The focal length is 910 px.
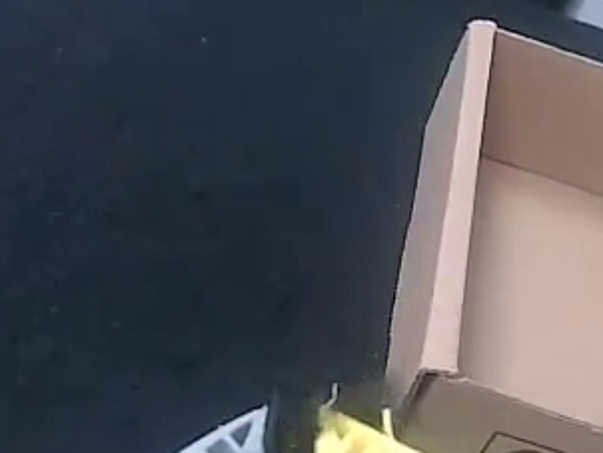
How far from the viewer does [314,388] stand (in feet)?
0.817

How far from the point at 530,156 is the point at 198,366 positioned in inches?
5.97

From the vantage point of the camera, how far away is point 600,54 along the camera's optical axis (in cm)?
40.5

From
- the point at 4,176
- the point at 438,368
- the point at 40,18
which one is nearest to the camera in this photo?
the point at 438,368

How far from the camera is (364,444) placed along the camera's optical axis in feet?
0.404

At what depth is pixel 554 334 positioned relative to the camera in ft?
0.912

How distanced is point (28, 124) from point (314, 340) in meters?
0.116

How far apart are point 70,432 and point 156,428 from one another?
0.020 m

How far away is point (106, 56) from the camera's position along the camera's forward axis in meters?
0.328

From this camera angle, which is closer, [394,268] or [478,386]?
[478,386]

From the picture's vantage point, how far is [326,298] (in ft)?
0.892

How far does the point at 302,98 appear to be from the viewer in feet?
1.102

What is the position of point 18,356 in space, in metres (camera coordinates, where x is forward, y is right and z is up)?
(0.237, -0.072, -0.033)

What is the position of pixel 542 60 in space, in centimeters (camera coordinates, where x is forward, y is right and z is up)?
(30.3, 8.1, 5.6)

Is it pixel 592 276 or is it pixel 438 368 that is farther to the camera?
pixel 592 276

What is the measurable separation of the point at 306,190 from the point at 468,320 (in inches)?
2.75

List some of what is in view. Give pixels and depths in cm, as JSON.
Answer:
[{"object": "box wall", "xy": [436, 250], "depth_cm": 22.1}]

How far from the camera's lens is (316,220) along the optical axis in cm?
29.4
